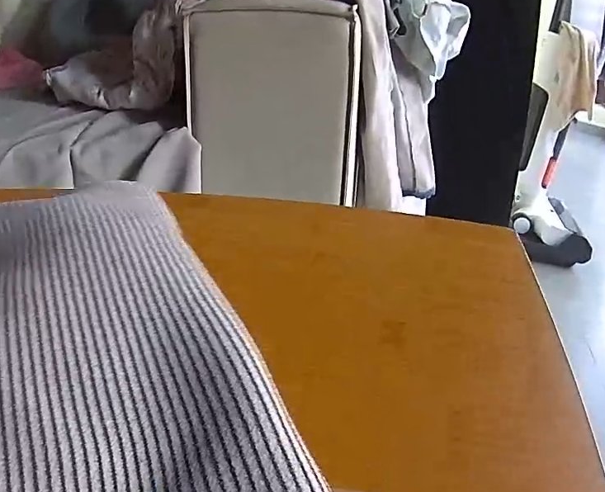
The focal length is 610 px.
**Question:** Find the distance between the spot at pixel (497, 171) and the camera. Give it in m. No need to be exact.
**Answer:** 1.41

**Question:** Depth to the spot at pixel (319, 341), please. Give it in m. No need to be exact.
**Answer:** 0.28

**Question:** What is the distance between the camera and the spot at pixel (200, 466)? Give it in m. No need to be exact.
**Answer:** 0.14

